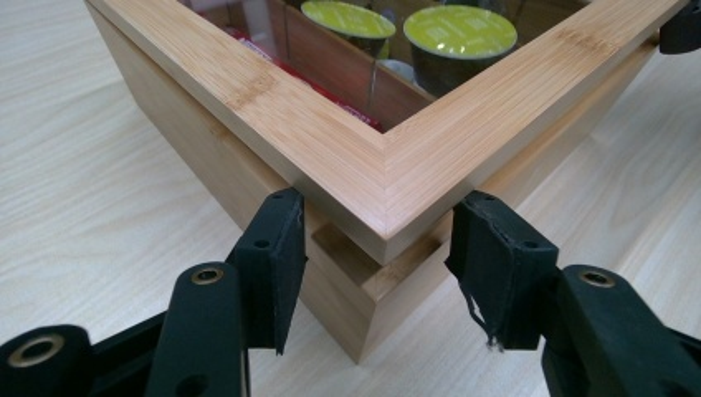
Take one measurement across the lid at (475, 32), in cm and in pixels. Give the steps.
Actual span ~ 5.5 cm
Opposite edges: (404, 32), (515, 32)
Span in pixels = 515 - 404 = 111 px
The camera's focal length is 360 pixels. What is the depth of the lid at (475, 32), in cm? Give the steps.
Distance from the camera = focal length * actual span / span in pixels = 360 * 5.5 / 111 = 17.8 cm
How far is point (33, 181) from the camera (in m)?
0.208
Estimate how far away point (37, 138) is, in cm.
22.8
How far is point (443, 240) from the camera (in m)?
0.096
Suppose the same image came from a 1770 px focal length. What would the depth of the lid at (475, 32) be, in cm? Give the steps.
Distance from the camera = focal length * actual span / span in pixels = 1770 * 5.5 / 111 = 87.7 cm
